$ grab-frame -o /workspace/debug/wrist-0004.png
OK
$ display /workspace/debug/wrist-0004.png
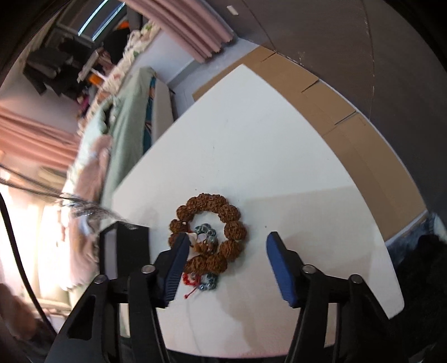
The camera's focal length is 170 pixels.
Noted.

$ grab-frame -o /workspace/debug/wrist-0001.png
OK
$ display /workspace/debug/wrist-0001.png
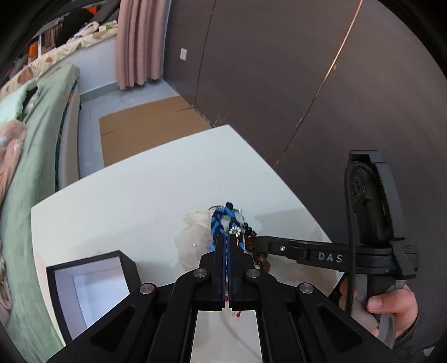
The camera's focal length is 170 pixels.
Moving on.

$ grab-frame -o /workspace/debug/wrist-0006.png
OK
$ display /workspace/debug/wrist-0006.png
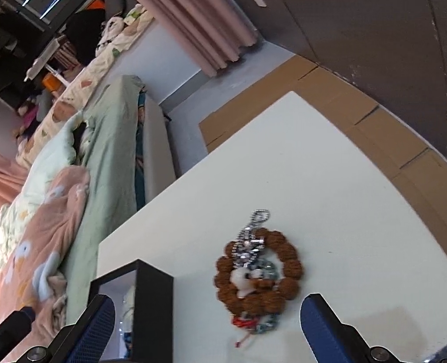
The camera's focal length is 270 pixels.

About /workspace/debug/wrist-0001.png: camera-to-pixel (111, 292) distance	0.15 m
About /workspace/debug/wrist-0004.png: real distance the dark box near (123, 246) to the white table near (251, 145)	0.21 m
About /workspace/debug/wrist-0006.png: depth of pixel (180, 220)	0.37 m
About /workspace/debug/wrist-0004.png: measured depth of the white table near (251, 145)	0.17 m
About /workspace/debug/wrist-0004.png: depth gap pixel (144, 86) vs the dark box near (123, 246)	0.72 m
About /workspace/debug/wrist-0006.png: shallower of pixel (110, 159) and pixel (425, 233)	Pixel (425, 233)
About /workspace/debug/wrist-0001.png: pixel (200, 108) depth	1.05 m
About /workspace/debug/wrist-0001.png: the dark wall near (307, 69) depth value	0.41 m
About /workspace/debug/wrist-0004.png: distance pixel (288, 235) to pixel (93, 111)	2.05 m
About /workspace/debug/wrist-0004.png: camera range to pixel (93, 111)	1.27 m
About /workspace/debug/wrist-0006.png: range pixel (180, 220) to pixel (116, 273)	0.11 m
